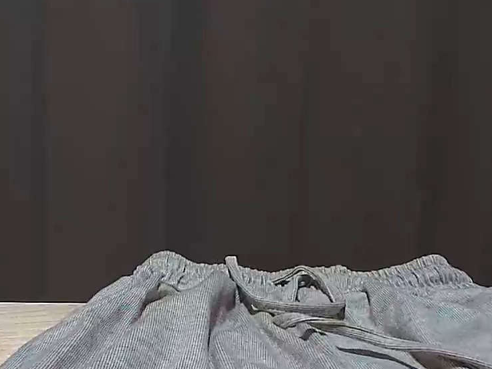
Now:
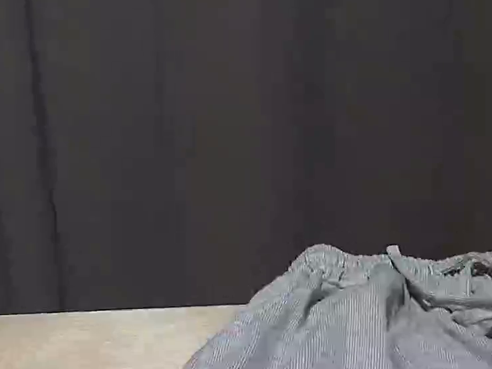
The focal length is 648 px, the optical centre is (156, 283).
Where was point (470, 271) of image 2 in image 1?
[298, 283]
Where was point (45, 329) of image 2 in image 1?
out of view
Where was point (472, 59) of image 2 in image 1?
[338, 99]
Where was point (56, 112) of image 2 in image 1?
out of view
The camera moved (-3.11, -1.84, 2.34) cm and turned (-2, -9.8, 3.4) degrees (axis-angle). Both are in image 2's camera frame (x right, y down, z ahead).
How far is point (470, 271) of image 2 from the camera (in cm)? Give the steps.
Same point in image 1: (298, 283)
Lens distortion: too large to triangulate
Estimated depth ≈ 44.9 cm
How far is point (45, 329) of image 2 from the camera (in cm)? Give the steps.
Same point in image 1: out of view, so can't triangulate
Estimated depth ≈ 47.8 cm
